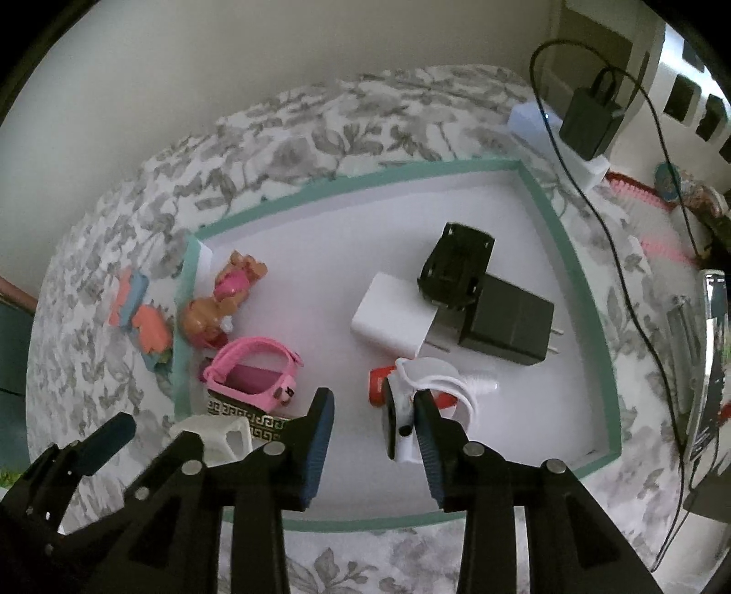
Looking at the white watch located at (406, 400) and the black charger located at (507, 320), the camera sits closer to the white watch.
Looking at the white charger located at (392, 315) and the white power strip located at (536, 135), the camera sits closer to the white charger.
Looking at the black clip located at (457, 265) and the pink watch located at (256, 370), the camera sits closer to the black clip.
The width of the black clip located at (457, 265) is 3.4 centimetres.
